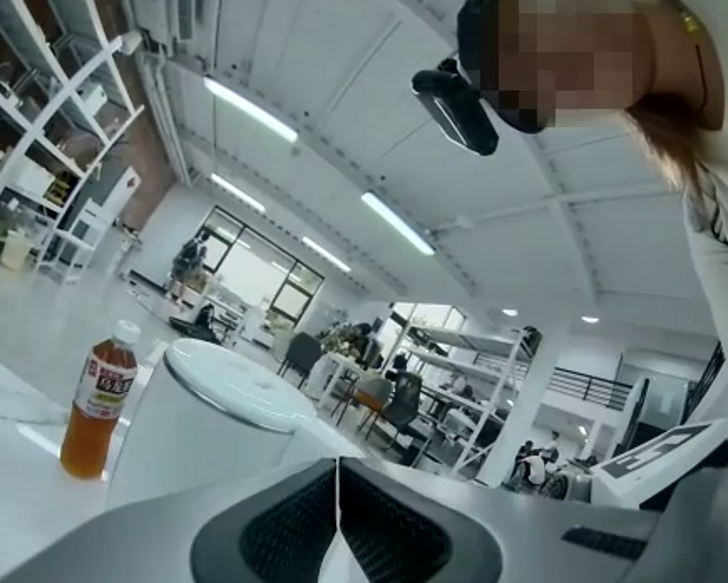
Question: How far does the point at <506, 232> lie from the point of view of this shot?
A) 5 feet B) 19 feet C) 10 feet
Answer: C

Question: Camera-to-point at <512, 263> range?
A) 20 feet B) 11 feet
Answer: B

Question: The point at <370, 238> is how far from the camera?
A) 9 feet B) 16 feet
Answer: B

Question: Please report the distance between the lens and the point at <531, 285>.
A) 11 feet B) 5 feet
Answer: A

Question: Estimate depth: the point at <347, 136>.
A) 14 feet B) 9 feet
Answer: B

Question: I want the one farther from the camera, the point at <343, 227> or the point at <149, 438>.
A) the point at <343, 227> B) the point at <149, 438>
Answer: A

